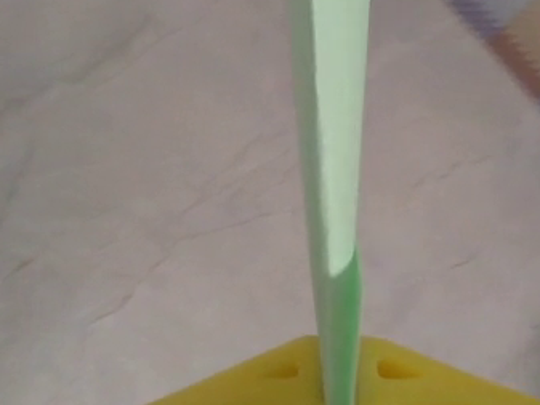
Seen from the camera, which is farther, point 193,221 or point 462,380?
point 193,221

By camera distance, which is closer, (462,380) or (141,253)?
(462,380)

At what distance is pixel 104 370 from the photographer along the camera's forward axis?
330mm

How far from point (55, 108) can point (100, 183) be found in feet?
0.18

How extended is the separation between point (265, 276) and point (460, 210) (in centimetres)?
18.6

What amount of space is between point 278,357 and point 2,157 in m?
0.31

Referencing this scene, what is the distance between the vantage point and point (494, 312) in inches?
17.95

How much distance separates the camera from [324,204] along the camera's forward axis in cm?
5.8

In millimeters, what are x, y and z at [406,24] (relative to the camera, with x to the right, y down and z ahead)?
(128, -168, 571)

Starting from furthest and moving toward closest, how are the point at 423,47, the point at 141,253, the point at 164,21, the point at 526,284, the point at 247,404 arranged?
1. the point at 423,47
2. the point at 526,284
3. the point at 164,21
4. the point at 141,253
5. the point at 247,404

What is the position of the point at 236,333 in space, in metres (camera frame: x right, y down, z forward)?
(-0.018, 0.073, 0.367)

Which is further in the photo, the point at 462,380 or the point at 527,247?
the point at 527,247

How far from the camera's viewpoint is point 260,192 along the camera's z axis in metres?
0.42

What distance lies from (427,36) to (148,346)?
39.2 centimetres

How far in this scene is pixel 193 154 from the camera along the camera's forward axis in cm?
40.7

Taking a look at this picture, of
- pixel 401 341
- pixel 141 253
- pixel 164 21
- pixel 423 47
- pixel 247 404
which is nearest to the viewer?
pixel 247 404

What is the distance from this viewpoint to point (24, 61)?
0.39m

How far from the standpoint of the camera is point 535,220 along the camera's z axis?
1.715 ft

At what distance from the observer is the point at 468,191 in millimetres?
503

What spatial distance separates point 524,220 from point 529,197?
28mm

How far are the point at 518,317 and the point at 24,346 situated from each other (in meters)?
0.33

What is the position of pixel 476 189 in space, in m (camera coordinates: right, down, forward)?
(0.171, -0.010, 0.508)

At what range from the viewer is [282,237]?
0.41m
